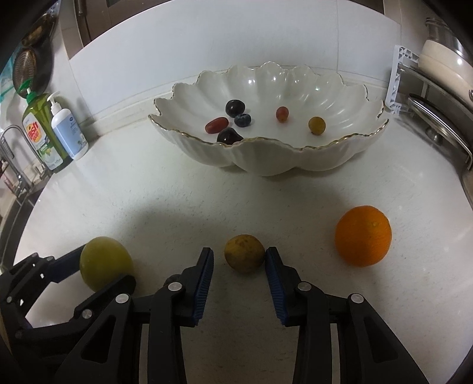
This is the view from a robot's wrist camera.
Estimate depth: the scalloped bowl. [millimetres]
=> 102
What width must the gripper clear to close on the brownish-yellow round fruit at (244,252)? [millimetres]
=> 25
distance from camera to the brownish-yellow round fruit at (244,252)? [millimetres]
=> 111
